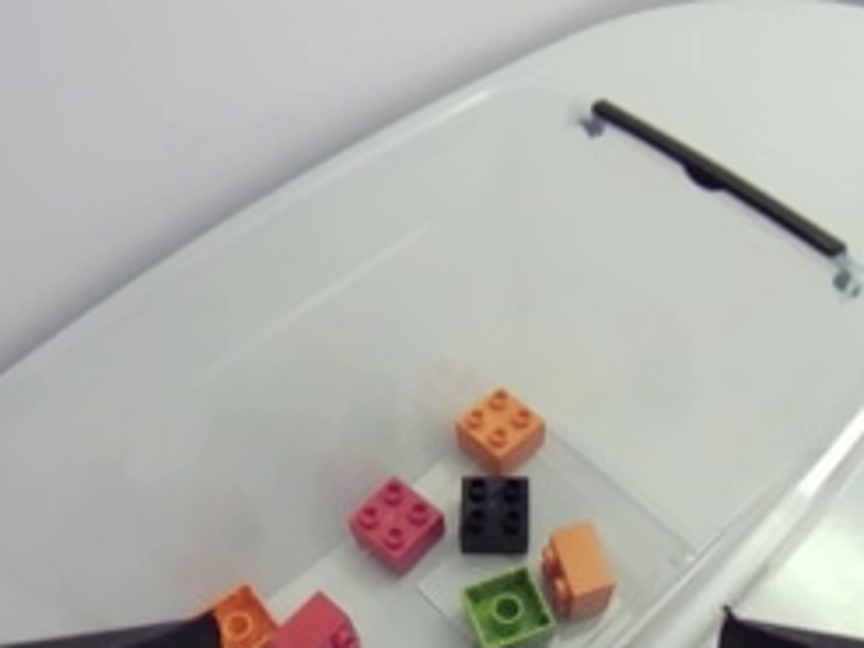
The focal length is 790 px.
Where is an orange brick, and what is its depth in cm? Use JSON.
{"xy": [575, 562], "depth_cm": 33.0}
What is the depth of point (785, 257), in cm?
24.0
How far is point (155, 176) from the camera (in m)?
0.462
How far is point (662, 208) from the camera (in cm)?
27.0
